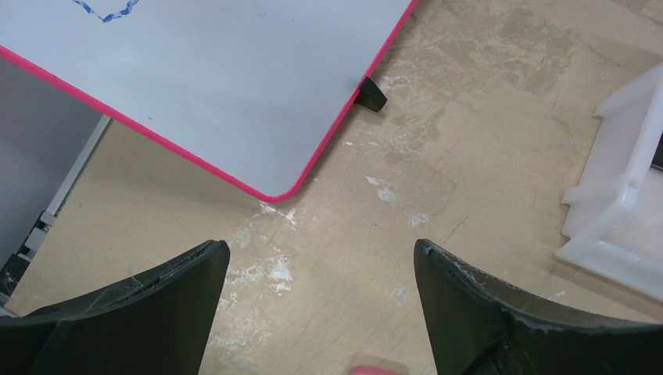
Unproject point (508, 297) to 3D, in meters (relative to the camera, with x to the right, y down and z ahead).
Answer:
(0.043, 0.026, 0.083)

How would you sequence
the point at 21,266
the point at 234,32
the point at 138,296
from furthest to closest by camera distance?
the point at 21,266, the point at 234,32, the point at 138,296

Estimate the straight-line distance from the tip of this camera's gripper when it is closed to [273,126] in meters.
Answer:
0.154

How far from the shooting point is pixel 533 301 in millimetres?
81

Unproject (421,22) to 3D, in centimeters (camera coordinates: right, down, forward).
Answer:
(8.6, -17.1, 33.9)

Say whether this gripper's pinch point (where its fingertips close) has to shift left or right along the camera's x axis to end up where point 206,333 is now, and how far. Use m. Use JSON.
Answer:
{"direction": "left", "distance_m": 0.041}

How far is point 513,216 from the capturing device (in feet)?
0.990

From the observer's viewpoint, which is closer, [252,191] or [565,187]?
[252,191]

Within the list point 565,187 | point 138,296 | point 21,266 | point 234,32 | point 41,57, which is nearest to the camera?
point 138,296

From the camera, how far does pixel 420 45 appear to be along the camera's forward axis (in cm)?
33.5

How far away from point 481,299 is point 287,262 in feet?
0.806

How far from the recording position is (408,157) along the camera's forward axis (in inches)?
12.50

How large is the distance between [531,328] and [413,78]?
0.996 feet

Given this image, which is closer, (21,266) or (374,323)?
(374,323)

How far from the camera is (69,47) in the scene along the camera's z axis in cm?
19.4

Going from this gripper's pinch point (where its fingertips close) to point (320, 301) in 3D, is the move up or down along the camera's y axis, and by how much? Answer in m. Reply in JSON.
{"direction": "down", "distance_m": 0.075}

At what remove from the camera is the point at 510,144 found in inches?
12.29

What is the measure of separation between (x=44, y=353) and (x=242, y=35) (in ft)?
0.772

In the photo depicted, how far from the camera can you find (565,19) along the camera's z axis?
328mm

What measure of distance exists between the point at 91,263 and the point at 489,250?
37.8 centimetres

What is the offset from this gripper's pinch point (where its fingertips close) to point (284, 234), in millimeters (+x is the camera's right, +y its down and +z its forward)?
(-41, 16, 167)

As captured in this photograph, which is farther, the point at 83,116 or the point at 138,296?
the point at 83,116

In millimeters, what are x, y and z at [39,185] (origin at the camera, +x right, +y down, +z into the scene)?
(-315, -6, 352)

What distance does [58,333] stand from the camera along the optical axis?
0.057m

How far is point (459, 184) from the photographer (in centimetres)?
31.0

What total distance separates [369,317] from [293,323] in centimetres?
6.8

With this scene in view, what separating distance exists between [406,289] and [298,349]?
0.111m
